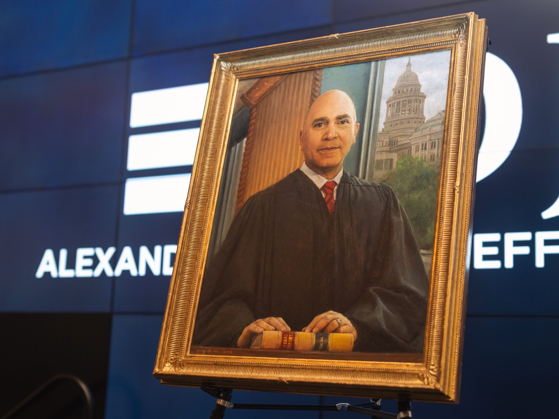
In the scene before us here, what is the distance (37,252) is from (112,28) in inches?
56.2

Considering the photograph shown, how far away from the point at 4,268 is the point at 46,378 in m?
0.74

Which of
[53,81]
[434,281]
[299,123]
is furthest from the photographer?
[53,81]

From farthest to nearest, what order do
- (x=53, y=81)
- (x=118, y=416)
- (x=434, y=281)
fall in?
(x=53, y=81), (x=118, y=416), (x=434, y=281)

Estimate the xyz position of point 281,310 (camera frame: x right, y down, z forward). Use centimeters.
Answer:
(1, 33, 189)

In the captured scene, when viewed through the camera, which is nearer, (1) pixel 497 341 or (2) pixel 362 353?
(2) pixel 362 353

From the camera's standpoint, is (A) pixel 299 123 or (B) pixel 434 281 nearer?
(B) pixel 434 281

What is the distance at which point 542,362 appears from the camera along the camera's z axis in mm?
2343

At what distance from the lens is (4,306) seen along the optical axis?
3431 mm

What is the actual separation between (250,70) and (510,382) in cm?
167

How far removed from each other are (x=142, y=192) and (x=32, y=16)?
152 centimetres

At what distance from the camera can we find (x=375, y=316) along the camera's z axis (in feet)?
5.73

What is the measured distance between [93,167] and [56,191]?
286 mm

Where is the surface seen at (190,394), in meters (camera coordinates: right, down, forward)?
(-0.45, 0.94, 2.94)

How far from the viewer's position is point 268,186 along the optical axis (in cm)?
210

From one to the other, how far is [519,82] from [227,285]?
1.61 m

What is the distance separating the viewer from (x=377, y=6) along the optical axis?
2946mm

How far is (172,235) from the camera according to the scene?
3.13 metres

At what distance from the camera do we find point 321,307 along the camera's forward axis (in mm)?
1838

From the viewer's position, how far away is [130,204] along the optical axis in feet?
10.7

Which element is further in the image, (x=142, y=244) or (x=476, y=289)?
(x=142, y=244)

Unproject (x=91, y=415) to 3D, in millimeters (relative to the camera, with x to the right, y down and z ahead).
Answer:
(-521, 571, 1600)

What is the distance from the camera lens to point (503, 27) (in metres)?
2.64
